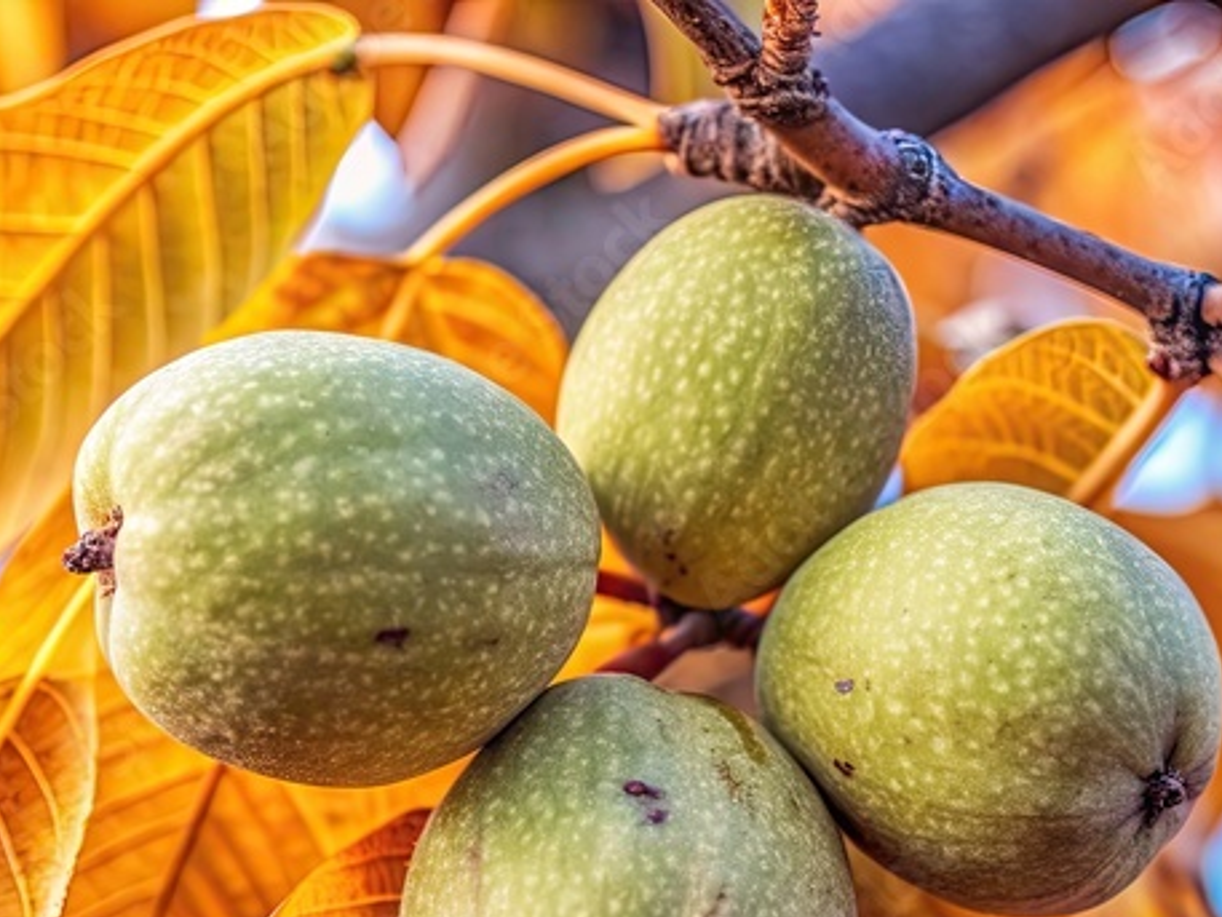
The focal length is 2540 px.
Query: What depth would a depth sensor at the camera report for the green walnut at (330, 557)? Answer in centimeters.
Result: Around 23.6 centimetres.
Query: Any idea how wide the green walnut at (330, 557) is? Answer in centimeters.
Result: Around 4.2 centimetres.
